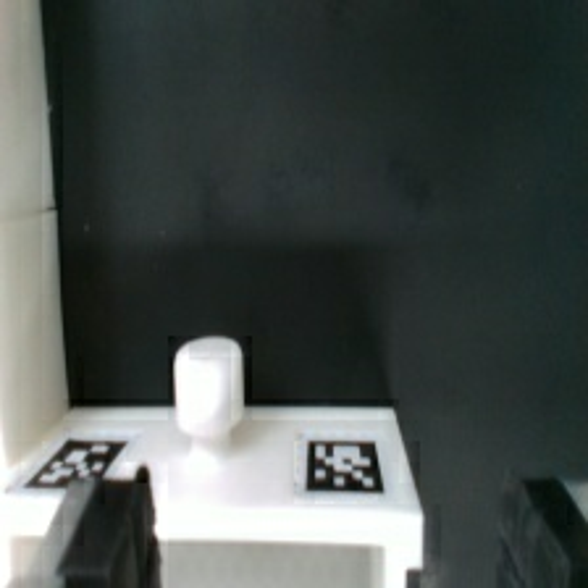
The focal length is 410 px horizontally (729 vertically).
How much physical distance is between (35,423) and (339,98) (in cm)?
11.2

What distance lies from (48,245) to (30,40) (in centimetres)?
3.6

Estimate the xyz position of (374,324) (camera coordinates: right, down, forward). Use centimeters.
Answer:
(2.5, 0.6, 13.6)

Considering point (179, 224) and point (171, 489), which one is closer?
point (171, 489)

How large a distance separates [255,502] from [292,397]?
0.118 ft

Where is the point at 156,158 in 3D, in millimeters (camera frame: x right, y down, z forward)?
(-46, -24, 135)

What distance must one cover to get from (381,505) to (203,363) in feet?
0.17

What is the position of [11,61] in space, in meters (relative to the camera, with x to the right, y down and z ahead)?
(-0.084, -0.038, 0.122)

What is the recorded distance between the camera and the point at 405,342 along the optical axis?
0.447 feet

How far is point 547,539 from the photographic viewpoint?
7.2 cm

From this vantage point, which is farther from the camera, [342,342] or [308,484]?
[342,342]

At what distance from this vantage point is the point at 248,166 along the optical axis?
0.13 meters

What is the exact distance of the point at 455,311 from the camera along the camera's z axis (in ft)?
0.44

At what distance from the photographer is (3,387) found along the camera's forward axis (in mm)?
120

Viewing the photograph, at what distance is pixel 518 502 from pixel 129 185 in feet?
0.40

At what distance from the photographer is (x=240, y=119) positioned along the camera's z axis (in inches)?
5.17

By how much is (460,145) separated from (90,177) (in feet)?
0.39

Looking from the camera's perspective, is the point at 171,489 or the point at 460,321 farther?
the point at 460,321

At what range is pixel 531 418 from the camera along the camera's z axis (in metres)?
0.14

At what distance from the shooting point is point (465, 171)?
128 mm

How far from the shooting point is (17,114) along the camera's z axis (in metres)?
0.12
